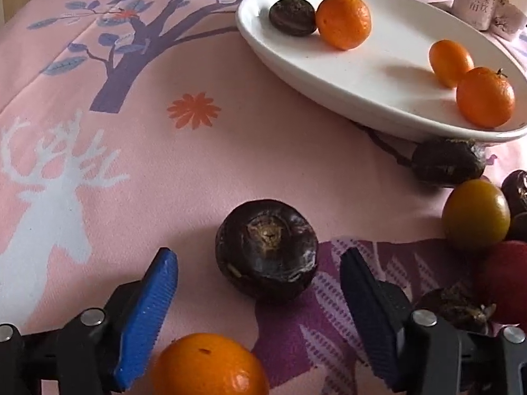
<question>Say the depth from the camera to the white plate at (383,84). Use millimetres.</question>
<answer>219 mm from the camera.</answer>
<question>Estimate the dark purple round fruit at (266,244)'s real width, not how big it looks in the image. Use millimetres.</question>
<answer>It's about 40 mm across.</answer>
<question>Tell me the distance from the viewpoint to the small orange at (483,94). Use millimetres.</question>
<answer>The depth is 171 mm.</answer>
